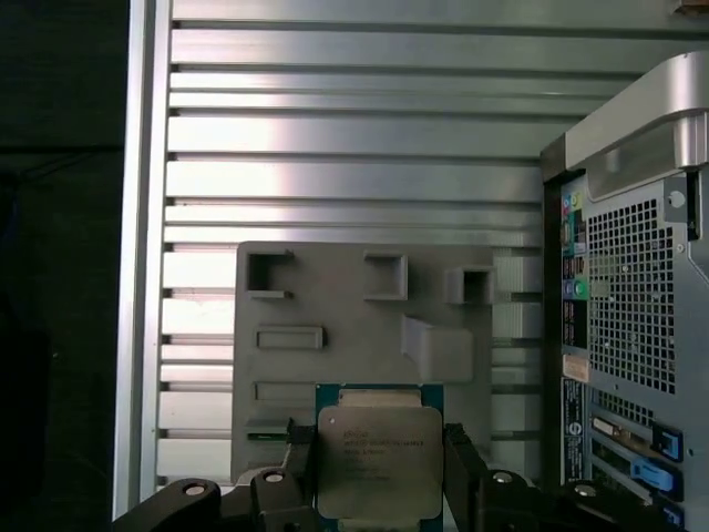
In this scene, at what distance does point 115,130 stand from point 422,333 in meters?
1.307

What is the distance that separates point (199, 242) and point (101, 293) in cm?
101.2

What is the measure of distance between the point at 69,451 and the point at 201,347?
112.6cm

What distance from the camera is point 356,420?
149mm

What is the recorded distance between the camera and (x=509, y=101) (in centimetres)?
39.0

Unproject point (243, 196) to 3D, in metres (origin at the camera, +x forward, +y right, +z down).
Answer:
(0.383, -0.095, -0.064)

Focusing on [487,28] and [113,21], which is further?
[113,21]

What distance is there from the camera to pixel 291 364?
369mm

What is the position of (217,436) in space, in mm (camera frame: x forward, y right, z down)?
(372, -114, 141)

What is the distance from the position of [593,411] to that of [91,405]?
1277mm

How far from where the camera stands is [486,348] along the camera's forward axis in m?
0.374

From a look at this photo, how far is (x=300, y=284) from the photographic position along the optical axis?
37.3 centimetres

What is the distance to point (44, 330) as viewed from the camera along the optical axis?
3.959 ft

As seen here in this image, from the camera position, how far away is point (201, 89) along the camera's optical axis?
388 mm

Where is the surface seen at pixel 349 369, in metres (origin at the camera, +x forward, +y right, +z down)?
(0.370, -0.002, 0.083)

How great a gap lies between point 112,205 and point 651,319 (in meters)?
1.308

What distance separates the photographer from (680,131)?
0.745 feet

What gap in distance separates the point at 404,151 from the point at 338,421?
0.288 m

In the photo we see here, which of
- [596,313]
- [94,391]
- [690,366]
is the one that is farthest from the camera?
[94,391]

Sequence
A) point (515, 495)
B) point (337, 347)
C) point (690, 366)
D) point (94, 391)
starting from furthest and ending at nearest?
point (94, 391) → point (337, 347) → point (690, 366) → point (515, 495)

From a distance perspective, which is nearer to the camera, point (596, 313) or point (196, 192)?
point (596, 313)

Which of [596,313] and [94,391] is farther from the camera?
[94,391]

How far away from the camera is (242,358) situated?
1.209 ft
